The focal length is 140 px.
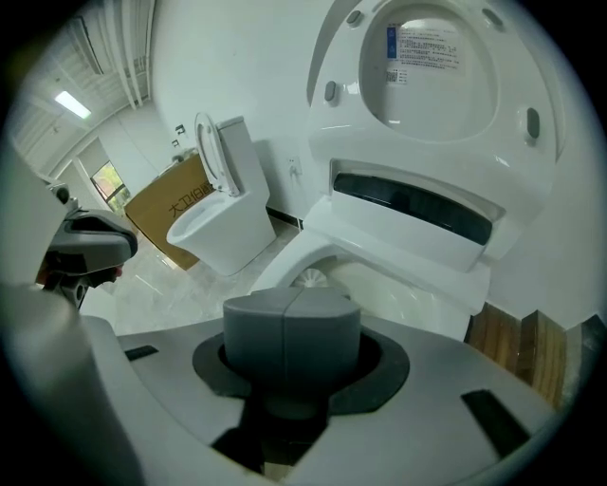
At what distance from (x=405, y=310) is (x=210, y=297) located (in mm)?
961

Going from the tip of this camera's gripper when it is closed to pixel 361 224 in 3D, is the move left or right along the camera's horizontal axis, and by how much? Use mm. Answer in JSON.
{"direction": "right", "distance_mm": 122}

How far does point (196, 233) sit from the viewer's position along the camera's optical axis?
55.4 centimetres

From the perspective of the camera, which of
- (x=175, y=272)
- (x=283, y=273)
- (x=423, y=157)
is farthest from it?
(x=175, y=272)

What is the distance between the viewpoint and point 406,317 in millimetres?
264

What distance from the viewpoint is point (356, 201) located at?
25.9 cm

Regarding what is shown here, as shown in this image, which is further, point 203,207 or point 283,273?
point 203,207

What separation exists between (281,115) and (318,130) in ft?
1.36

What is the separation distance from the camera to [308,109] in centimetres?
39.7

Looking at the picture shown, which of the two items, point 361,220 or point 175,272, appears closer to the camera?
point 361,220

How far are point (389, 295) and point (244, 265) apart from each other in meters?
0.79

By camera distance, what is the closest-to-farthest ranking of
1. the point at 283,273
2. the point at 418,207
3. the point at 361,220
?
1. the point at 418,207
2. the point at 361,220
3. the point at 283,273

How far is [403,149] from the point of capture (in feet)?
0.52

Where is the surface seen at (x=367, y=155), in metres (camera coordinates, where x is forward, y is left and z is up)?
(0.203, -0.105, 0.139)

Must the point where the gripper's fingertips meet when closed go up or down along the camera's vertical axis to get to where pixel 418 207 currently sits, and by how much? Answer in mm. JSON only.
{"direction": "up", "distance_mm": 105}

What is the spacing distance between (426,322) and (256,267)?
2.720 feet

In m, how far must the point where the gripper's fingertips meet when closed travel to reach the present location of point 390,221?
0.21

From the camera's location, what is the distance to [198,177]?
793 mm

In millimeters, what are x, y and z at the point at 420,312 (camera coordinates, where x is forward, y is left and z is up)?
(232, -246, -153)

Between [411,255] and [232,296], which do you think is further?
[232,296]

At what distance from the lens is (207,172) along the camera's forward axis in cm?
73.5

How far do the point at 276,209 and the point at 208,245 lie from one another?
0.55 meters

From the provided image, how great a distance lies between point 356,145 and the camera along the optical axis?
204 millimetres

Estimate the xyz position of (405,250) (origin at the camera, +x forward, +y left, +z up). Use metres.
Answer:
(0.222, -0.181, -0.018)

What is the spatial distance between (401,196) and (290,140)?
21.15 inches

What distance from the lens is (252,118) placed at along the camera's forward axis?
569 millimetres

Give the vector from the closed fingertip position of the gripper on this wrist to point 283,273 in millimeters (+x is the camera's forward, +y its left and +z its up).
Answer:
(188, 35, -18)
